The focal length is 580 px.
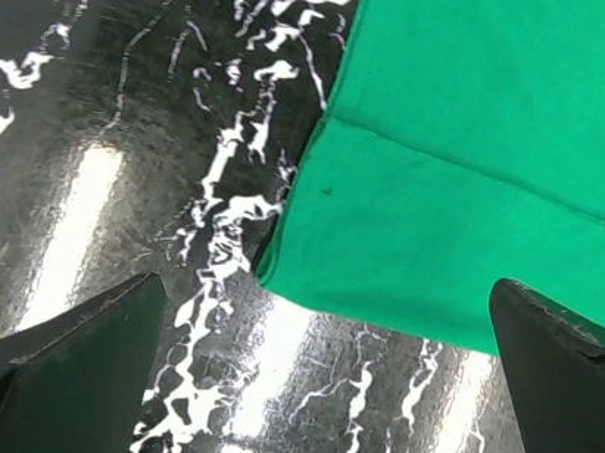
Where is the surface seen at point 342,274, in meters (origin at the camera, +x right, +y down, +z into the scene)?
(0.023, 0.027, 0.327)

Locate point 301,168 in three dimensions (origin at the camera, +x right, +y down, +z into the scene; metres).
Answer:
(-0.001, -0.032, 0.320)

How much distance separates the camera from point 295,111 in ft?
1.058

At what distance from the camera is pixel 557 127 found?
1.149 ft

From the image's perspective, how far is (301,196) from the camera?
320 mm

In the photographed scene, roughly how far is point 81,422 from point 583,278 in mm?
337

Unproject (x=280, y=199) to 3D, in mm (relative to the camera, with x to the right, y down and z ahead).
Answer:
(-12, -15, 325)

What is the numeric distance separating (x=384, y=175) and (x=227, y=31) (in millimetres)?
118

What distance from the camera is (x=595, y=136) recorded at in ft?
1.167

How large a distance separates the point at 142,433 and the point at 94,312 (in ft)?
0.772

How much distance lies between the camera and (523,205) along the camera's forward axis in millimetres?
348

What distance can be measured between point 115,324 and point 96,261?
20.3 cm

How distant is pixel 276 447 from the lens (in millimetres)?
337

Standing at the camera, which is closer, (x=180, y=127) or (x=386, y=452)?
(x=180, y=127)

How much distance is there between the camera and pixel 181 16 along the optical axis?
30.7 centimetres

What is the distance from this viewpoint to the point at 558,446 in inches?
4.08

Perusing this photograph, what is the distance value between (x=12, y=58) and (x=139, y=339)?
0.224m

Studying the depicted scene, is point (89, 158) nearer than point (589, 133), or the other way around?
point (89, 158)

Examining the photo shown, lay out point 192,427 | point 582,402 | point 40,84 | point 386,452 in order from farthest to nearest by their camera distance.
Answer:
point 386,452 → point 192,427 → point 40,84 → point 582,402

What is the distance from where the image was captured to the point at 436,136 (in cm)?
33.6

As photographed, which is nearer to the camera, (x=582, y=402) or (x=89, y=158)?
(x=582, y=402)

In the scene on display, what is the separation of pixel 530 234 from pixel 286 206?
0.508 ft

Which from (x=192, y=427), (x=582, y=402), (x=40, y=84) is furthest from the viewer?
(x=192, y=427)
